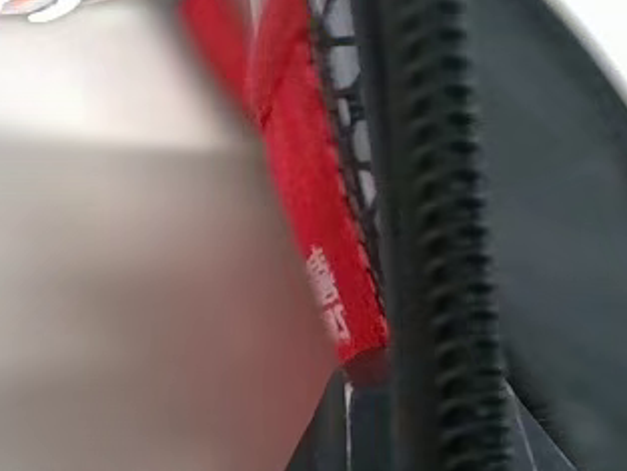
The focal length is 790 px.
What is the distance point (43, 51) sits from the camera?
0.598 ft

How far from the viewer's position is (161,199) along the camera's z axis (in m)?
0.17

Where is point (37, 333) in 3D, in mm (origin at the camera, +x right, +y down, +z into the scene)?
(-47, 17, 136)

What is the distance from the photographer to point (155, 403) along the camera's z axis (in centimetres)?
13.7

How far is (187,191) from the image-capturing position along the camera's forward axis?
0.17m

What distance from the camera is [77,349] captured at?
0.14 meters

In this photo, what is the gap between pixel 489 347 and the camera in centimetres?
6.5

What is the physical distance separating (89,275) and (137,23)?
83mm

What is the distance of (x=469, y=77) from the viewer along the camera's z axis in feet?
0.23

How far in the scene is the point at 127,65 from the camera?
0.633ft

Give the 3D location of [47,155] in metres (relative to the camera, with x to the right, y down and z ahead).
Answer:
(-0.054, -0.016, 0.163)

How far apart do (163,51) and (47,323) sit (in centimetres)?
8.9

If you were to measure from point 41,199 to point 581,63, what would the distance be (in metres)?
0.23

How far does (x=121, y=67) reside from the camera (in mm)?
192

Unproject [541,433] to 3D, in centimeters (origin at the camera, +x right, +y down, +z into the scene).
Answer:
(2.3, 2.0, 7.8)

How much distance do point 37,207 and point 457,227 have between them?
0.355ft
